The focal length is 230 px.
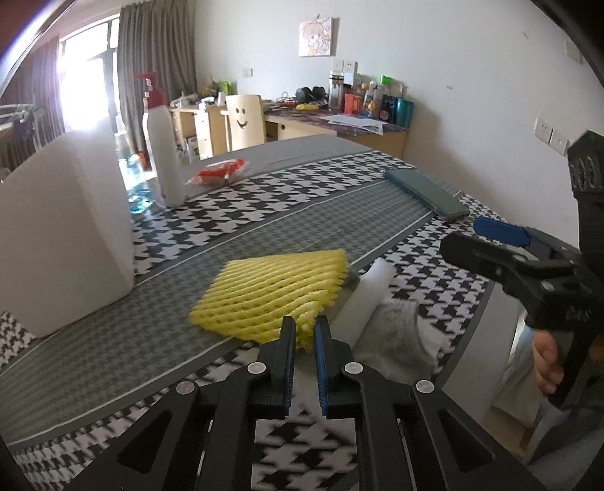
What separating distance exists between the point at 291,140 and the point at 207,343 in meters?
0.520

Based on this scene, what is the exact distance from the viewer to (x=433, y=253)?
0.784 feet

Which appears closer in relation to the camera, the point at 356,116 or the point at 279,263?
the point at 279,263

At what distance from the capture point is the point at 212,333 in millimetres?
162

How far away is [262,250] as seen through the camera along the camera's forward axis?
229 millimetres

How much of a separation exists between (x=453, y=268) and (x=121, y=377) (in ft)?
1.102

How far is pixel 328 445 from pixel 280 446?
1.15 inches

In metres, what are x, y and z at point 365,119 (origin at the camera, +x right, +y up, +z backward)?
(0.282, 0.651, -0.880)

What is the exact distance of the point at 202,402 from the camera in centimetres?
6.2

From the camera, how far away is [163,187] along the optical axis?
10.26 inches

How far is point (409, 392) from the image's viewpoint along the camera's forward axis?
0.066 metres

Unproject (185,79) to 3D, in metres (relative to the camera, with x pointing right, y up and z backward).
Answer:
(-1.711, 2.653, -2.237)

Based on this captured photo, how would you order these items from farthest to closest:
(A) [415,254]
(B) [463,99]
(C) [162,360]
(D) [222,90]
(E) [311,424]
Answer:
(D) [222,90] > (B) [463,99] > (A) [415,254] > (C) [162,360] > (E) [311,424]

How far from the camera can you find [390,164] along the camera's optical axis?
44.8 cm

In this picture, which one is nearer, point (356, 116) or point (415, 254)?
point (415, 254)

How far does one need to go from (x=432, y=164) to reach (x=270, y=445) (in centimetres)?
122.6

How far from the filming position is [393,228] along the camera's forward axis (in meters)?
0.268
